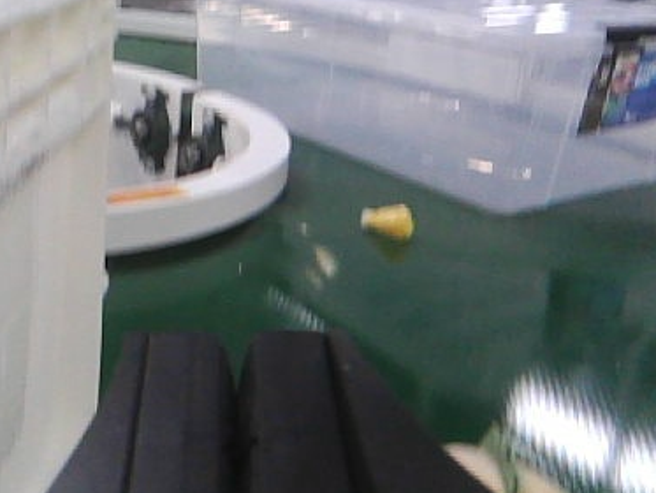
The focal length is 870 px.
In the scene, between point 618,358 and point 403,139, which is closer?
point 618,358

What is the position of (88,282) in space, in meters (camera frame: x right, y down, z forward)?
(-0.107, 0.017, 0.386)

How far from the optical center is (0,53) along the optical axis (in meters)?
0.240

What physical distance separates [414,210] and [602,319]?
0.738 ft

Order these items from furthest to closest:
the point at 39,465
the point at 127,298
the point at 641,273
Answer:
the point at 641,273 > the point at 127,298 > the point at 39,465

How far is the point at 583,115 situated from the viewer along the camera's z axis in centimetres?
81.1

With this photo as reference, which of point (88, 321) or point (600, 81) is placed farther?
point (600, 81)

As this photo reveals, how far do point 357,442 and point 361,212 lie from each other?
0.706 m

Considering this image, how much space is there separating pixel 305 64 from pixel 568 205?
1.054ft

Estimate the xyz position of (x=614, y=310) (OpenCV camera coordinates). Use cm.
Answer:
(20.4, 4.5, 66.2)

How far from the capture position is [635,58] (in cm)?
81.3

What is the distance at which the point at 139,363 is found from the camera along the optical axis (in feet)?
0.350

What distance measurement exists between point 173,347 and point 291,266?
0.551 m

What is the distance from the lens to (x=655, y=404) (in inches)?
21.55

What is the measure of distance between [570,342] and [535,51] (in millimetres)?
284

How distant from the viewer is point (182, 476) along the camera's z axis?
0.087 meters

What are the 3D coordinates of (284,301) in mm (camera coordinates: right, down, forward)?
(-31, 39, 609)

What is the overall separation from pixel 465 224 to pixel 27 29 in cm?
59.0

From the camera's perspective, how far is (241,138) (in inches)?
33.19

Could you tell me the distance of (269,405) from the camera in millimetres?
101

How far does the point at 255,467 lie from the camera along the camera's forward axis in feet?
0.297

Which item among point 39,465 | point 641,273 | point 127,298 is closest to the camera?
point 39,465

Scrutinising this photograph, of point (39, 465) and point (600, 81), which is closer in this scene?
point (39, 465)
